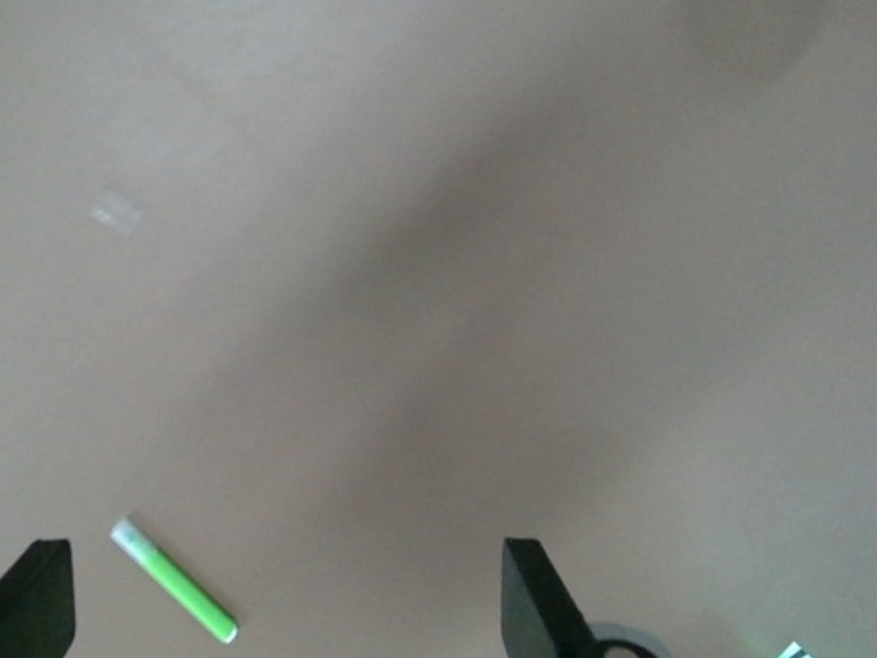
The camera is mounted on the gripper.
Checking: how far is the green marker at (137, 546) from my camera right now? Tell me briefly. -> The green marker at (137, 546) is at a depth of 55.1 cm.
